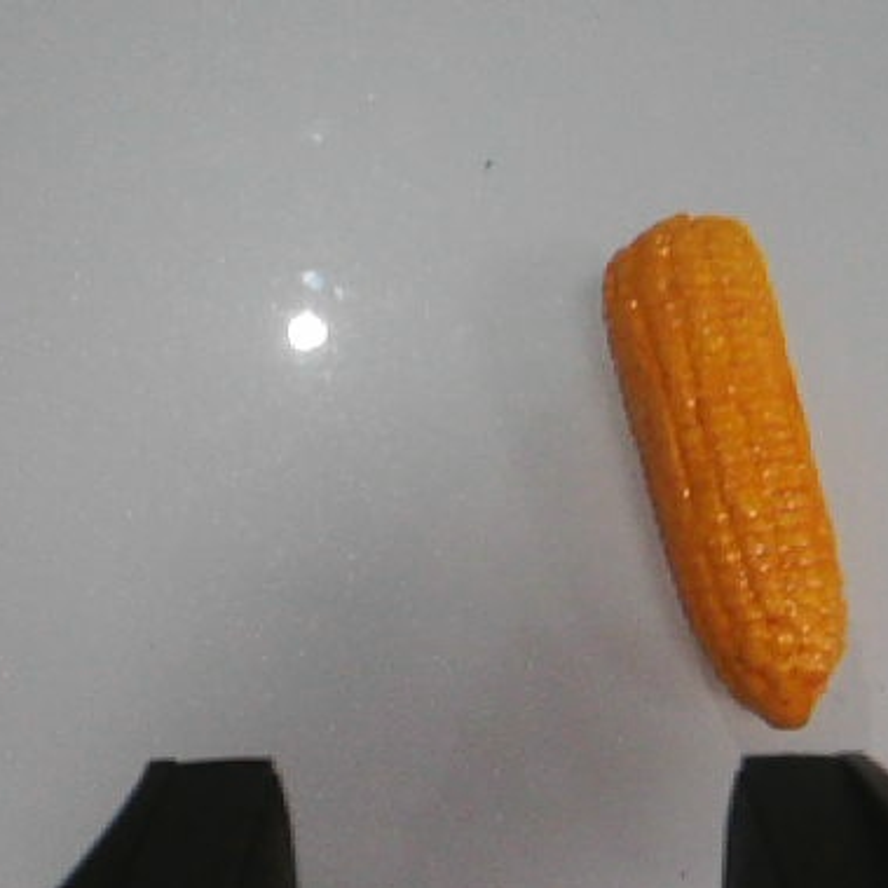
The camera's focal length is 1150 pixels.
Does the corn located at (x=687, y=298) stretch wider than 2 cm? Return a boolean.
True
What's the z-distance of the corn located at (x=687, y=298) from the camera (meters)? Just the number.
0.291
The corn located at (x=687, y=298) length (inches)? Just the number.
5.3
